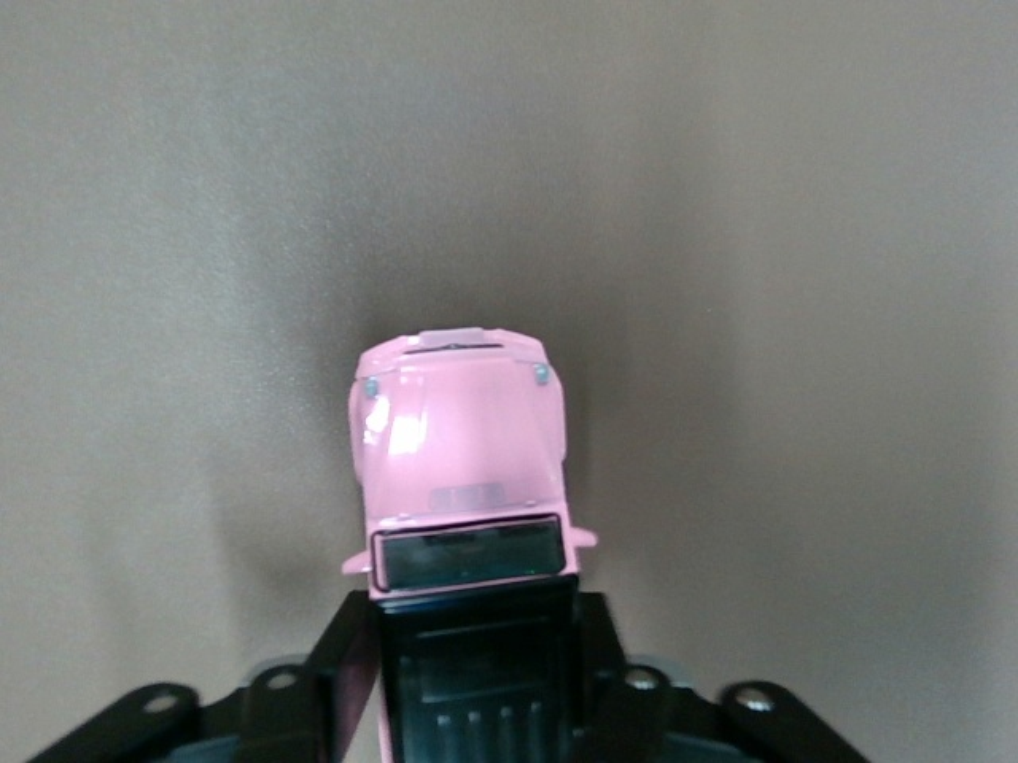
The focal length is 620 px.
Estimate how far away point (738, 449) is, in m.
0.182
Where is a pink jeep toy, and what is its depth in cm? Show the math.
Pixel: (457, 414)
Edges: (439, 331), (474, 586)
Span in the image = √((474 - 439)² + (586 - 331)²) = 257 px
Actual span ≈ 5.7 cm
Depth = focal length × actual span / span in the image = 620 × 5.7 / 257 = 13.8 cm
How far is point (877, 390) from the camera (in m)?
0.186
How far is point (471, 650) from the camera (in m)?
0.131
